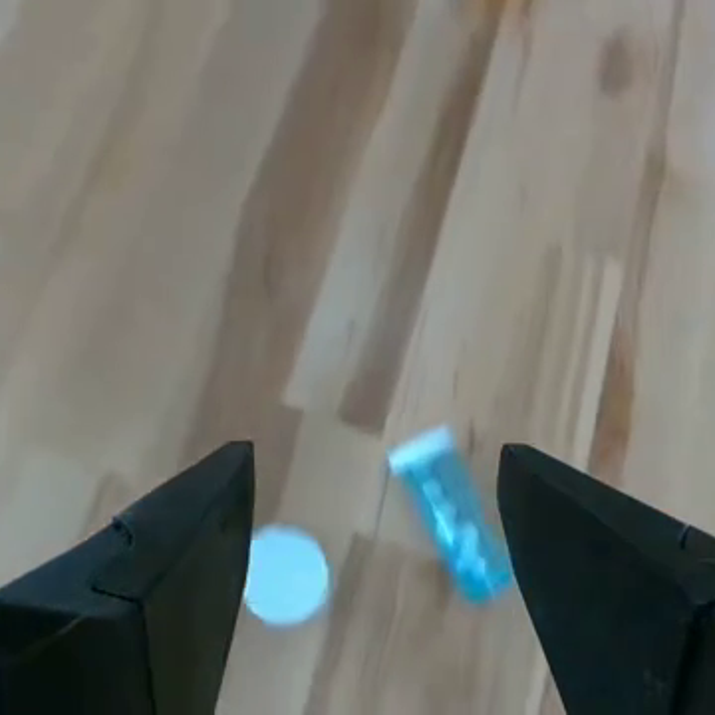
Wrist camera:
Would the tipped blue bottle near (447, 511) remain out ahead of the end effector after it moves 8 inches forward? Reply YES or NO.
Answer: NO
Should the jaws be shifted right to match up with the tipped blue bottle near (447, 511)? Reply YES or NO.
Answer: YES
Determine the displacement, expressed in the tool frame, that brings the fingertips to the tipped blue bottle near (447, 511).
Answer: 1.4 inches right, 3.4 inches down, 4.8 inches forward
